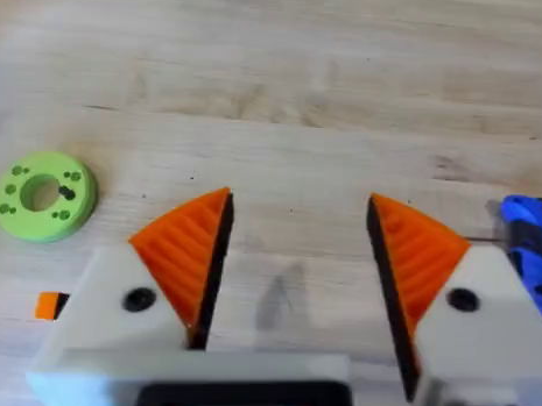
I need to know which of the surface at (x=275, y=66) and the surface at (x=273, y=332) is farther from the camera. The surface at (x=275, y=66)
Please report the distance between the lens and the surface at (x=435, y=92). 453mm
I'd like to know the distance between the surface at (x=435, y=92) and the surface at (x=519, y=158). 111mm
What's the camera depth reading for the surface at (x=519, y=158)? 427mm
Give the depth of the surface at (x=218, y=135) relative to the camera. 447mm
